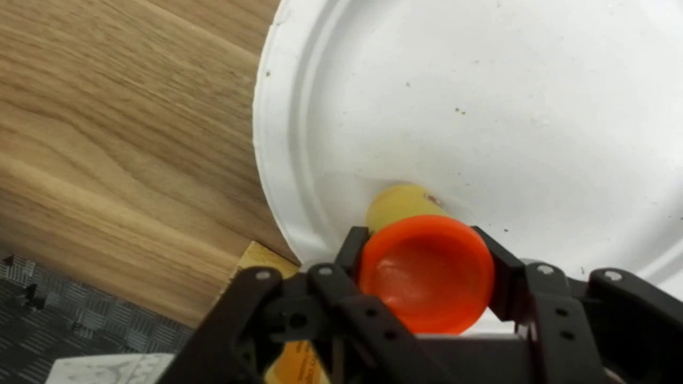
The depth of the surface at x=406, y=80 is 169 mm.
The depth of the surface at x=605, y=237 is 185 mm.
The depth of the surface at x=662, y=245 is 172 mm.
The depth of the surface at x=629, y=225 is 179 mm.
The depth of the surface at x=441, y=224 is 143 mm.
The depth of the surface at x=306, y=54 is 156 mm.
Along the camera's viewing axis, the surface at x=254, y=277 is 116 mm out.
Measured point to point, the surface at x=254, y=277 and the surface at x=605, y=237 are 165 mm apart.
